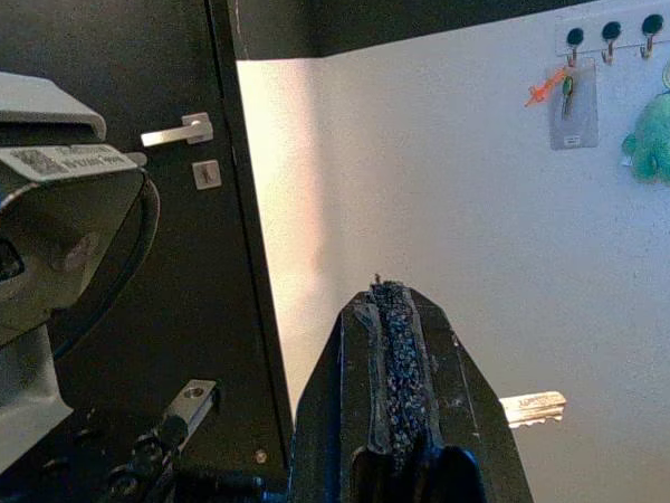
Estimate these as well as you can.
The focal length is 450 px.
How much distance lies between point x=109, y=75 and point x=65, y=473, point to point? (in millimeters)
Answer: Roughly 681 millimeters.
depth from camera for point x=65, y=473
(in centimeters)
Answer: 12.0 centimeters from the camera.
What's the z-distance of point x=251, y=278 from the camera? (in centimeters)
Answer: Looks like 88.8 centimeters.
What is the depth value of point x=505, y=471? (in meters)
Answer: Its depth is about 0.066 meters.
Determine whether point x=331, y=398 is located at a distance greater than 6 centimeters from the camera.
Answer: Yes
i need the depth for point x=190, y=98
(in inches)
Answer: Somewhere near 29.2 inches.
